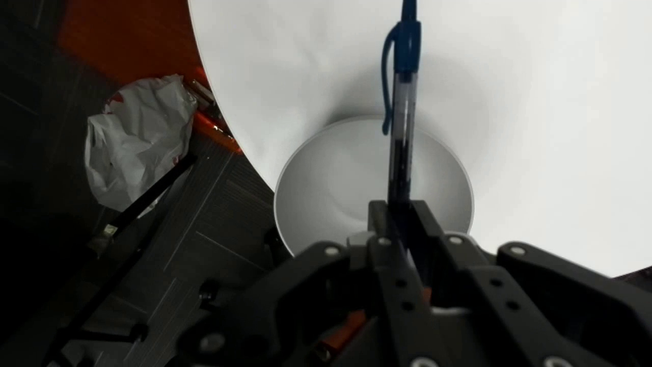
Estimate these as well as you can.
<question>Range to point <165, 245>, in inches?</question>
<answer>~55.4 in</answer>
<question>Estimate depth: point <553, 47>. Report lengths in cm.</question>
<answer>~31.7 cm</answer>
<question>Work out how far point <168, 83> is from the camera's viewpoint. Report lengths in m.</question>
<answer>~1.063 m</answer>
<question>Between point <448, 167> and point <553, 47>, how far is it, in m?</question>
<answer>~0.135 m</answer>
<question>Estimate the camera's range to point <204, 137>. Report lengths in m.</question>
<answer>~1.216 m</answer>
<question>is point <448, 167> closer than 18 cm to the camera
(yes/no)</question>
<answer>no</answer>
